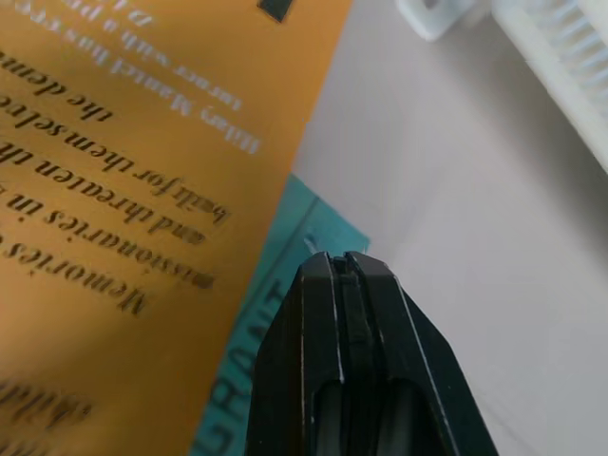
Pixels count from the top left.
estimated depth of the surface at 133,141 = 9.3 cm
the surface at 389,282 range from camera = 7.4 cm
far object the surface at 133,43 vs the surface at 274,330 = The surface at 133,43
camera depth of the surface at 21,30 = 8.8 cm
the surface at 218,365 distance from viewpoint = 8.9 cm
